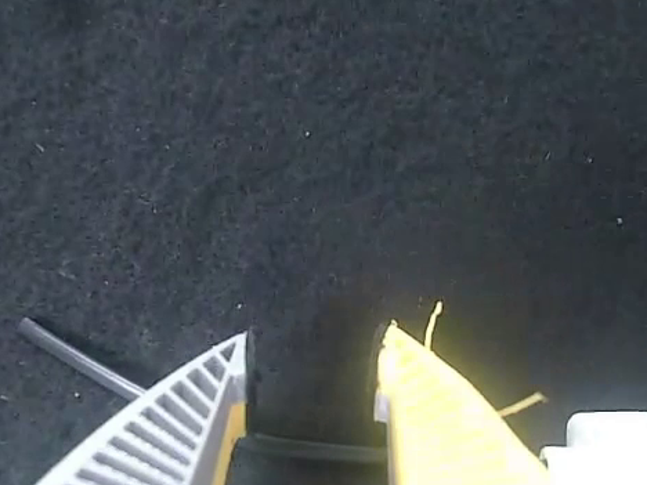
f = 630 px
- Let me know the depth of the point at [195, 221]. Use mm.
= 154
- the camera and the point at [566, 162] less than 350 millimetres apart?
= Yep.
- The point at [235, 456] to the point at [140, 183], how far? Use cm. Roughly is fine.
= 7
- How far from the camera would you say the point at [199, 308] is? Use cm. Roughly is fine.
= 15
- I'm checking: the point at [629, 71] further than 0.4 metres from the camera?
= Nope.
